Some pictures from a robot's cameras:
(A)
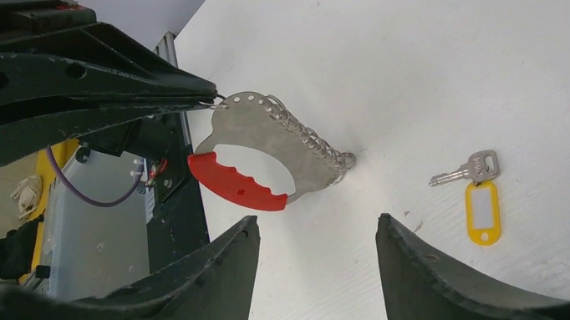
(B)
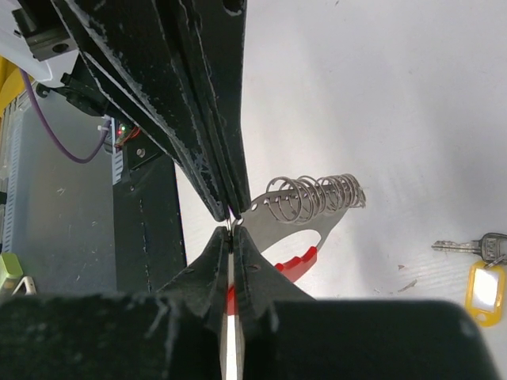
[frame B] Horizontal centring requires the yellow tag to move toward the left.
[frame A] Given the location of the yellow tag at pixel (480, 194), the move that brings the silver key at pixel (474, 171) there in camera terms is 2 mm right, 17 mm down and 8 mm back.
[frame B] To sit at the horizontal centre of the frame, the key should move left.
